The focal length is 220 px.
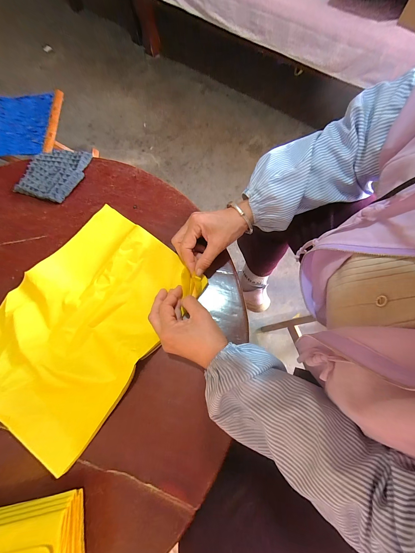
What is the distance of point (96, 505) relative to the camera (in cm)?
29.9

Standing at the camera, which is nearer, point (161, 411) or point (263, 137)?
point (161, 411)

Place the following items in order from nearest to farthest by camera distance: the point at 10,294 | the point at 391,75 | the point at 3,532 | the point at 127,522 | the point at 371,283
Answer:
the point at 371,283, the point at 3,532, the point at 127,522, the point at 10,294, the point at 391,75

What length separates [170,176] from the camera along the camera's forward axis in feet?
3.538

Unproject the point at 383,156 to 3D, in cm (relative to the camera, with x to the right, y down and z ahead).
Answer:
(21.5, -14.5, 27.0)

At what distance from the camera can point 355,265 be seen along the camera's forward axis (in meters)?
0.237

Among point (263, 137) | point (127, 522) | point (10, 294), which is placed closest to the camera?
point (127, 522)

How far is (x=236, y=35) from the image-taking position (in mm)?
976

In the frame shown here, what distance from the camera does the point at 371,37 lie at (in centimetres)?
76.0

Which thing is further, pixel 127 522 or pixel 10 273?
pixel 10 273

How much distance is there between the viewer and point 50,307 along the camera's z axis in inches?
14.43

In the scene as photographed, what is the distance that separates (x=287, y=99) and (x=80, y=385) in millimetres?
1381

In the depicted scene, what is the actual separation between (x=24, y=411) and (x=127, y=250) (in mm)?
272

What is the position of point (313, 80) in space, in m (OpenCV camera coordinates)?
(0.458, -0.844, 0.967)

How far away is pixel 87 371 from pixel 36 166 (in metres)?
0.438

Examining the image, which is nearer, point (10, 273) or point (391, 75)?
point (10, 273)

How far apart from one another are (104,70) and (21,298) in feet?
5.007

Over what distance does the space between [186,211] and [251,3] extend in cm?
101.6

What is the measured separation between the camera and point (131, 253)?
0.385 m

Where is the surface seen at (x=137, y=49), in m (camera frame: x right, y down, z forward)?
(-0.438, -1.416, 1.410)

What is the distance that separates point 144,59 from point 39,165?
1.525m

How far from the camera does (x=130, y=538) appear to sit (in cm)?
28.8

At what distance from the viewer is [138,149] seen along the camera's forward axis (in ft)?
3.761
